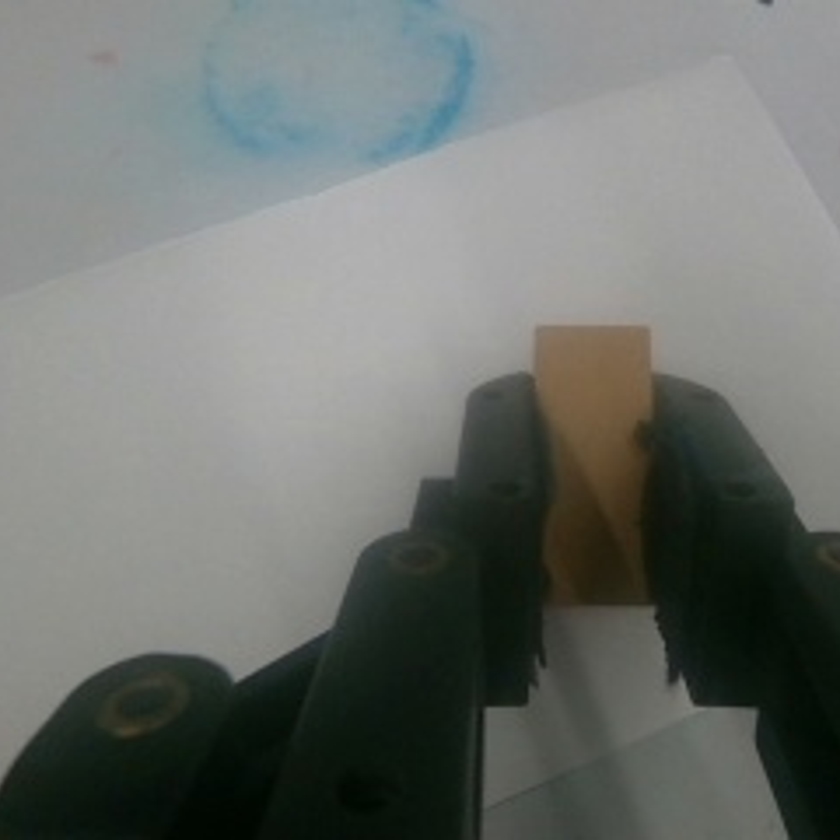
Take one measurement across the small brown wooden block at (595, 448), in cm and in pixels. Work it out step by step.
Actual size ≈ 3.4 cm
Endpoints: (595, 327), (595, 603)
Size in pixels = 603 − 327 = 276 px
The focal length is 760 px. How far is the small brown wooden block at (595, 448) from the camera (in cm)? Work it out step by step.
Depth = focal length × actual size / size in pixels = 760 × 3.4 / 276 = 9.4 cm
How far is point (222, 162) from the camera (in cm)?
13.1
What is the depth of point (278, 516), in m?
0.114
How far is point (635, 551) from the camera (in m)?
0.094
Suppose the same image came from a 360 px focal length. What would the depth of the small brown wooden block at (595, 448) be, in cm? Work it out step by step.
Depth = focal length × actual size / size in pixels = 360 × 3.4 / 276 = 4.4 cm
